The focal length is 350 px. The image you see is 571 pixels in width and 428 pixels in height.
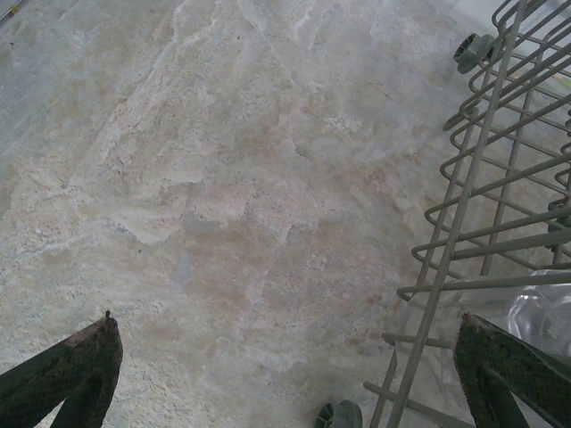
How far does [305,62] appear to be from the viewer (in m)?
0.290

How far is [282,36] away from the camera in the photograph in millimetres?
291

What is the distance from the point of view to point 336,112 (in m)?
0.285

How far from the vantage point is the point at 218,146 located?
24.9 cm

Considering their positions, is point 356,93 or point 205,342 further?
point 356,93

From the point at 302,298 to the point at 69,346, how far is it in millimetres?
175

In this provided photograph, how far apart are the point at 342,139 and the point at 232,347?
0.573 feet

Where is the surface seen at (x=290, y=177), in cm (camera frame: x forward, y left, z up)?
(25.8, -0.4, 2.8)

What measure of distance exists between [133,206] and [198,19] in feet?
0.523

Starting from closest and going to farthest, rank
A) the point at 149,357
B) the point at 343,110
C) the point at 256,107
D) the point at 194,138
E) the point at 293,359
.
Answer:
the point at 149,357 < the point at 293,359 < the point at 194,138 < the point at 256,107 < the point at 343,110

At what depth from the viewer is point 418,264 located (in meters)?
0.270

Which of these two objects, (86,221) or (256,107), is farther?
(256,107)

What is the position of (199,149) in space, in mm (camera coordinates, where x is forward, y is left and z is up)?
(245, 60, 46)

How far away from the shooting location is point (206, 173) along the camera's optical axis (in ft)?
0.792

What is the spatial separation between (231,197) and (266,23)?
0.156 metres

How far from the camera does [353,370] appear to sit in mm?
234

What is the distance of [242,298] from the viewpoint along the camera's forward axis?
0.227 meters

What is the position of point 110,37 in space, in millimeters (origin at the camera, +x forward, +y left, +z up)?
(248, 125, 128)

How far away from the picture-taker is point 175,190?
233 millimetres

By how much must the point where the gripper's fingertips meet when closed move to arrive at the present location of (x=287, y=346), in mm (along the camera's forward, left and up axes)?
(131, -1, -52)

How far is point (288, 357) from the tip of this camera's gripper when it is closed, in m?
0.142

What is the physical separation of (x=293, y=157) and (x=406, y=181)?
0.321 ft

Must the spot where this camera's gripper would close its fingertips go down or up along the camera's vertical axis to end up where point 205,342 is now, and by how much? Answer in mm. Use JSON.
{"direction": "down", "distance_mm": 45}

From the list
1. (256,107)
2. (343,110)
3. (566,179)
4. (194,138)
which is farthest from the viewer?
(566,179)

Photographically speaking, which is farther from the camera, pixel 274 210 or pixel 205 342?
pixel 274 210

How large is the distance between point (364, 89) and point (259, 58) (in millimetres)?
93

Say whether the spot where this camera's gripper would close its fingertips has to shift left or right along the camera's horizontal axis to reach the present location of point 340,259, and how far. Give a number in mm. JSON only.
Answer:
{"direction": "right", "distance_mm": 39}
